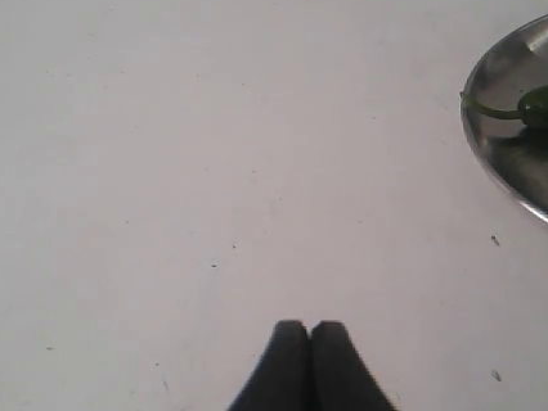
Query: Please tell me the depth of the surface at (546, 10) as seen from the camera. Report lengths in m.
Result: 0.447 m or so.
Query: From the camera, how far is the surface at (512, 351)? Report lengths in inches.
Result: It's 9.8 in away.
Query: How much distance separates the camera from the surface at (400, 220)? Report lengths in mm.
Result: Looks like 318 mm.
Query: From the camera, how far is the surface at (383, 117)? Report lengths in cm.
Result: Close to 38.8 cm.
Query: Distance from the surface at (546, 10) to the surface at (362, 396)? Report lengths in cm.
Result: It comes to 43.5 cm.
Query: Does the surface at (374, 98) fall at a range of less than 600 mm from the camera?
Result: yes
